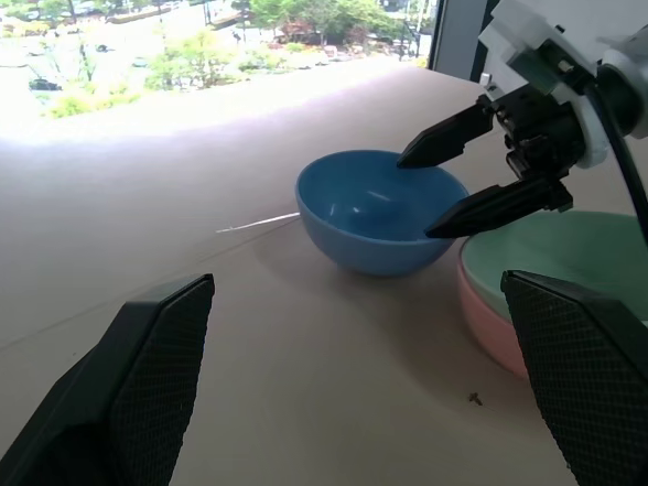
Q: Guess how far point column 122, row 218 is from the lens.
A: 39.2 cm
Q: what depth is point column 461, row 403 at
A: 24.4 cm
Q: Give the depth of point column 110, row 228 relative to the camera.
A: 37.8 cm
Q: What's the distance to point column 597, row 413 from the camera position?
A: 6.9 cm
Q: Depth to point column 106, row 295, please.
A: 31.1 cm
Q: Depth-wise, which is further back, point column 169, row 234 or point column 546, row 129?
A: point column 169, row 234
